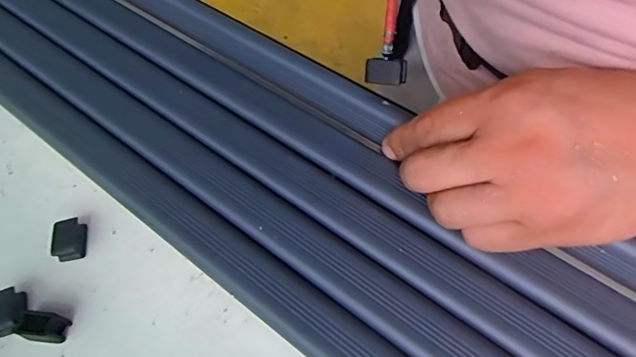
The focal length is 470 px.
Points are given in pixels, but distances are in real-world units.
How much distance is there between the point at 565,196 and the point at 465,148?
0.046 m

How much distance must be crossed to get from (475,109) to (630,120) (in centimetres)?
6.2

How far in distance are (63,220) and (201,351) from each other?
0.379ft

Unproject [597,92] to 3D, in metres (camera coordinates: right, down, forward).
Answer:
(0.121, -0.037, 0.205)

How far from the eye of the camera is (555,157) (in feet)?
0.656

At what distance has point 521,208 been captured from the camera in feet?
0.684

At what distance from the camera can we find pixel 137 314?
0.247m

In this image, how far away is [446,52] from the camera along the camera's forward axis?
0.359 meters

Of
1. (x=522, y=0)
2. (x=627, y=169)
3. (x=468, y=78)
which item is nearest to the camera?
(x=627, y=169)

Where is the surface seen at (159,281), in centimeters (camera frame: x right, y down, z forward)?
(-8.6, 5.6, 25.7)

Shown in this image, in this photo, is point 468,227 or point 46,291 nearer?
point 468,227

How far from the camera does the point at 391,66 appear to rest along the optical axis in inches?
10.54

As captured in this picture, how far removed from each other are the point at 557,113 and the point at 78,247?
0.250 metres

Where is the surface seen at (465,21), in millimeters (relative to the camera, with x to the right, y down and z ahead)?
(89, -94, 285)

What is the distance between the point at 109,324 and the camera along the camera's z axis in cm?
24.6

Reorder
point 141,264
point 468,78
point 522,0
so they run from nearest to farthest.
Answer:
point 522,0
point 141,264
point 468,78

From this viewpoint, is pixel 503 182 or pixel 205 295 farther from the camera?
pixel 205 295

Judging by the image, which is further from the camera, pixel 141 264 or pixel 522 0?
pixel 141 264

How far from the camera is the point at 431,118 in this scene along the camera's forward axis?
0.235 m

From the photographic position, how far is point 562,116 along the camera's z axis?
20.2cm

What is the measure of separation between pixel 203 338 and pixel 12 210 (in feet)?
0.479

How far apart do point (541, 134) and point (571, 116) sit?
1.5 cm

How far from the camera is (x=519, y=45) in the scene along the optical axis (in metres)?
0.254
